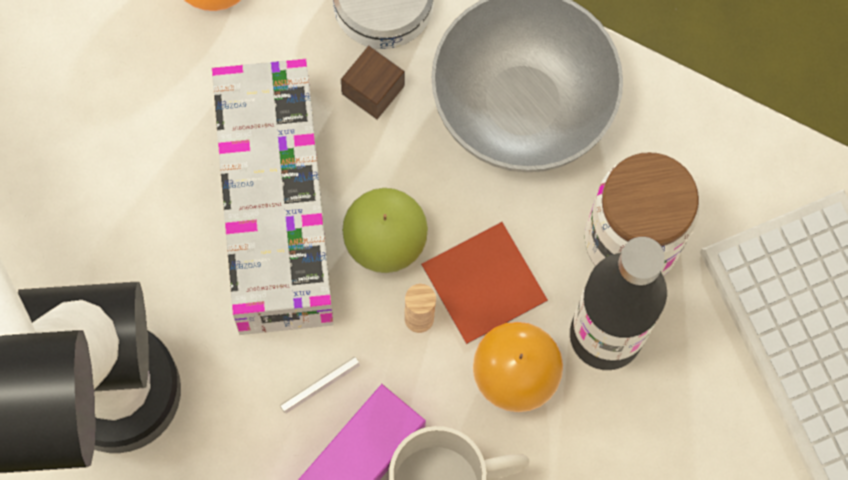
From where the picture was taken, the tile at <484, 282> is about 1.56 meters away.
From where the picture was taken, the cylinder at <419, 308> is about 1.49 meters away.
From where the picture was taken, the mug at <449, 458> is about 1.52 meters away.
